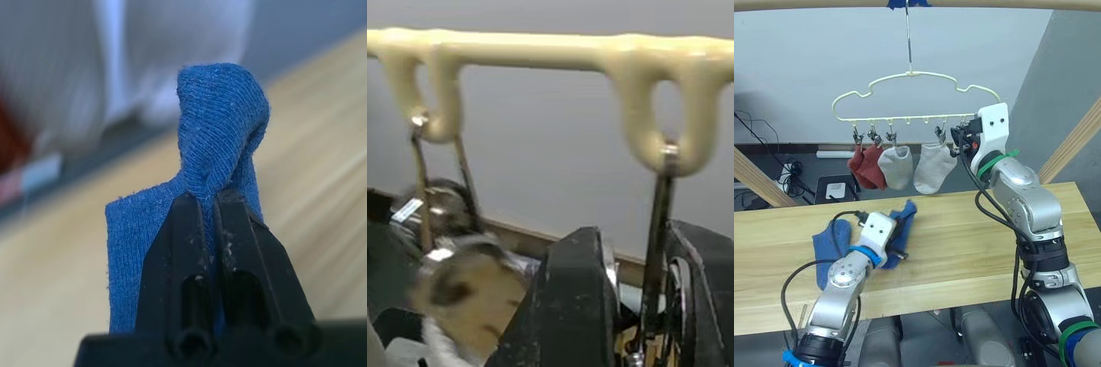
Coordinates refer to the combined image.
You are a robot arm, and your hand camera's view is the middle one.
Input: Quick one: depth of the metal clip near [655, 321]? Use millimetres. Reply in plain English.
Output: The range from the camera to the metal clip near [655, 321] is 91 mm.
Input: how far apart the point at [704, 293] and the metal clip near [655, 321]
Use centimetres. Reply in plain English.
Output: Between the point at [704, 293] and the metal clip near [655, 321], the distance is 1.6 cm.
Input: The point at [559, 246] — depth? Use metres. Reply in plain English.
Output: The depth of the point at [559, 246] is 0.088 m.
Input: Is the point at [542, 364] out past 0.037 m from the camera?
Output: yep
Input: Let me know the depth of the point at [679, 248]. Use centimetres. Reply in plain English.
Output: The point at [679, 248] is at a depth of 8.8 cm.
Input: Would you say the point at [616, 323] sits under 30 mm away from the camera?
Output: nope
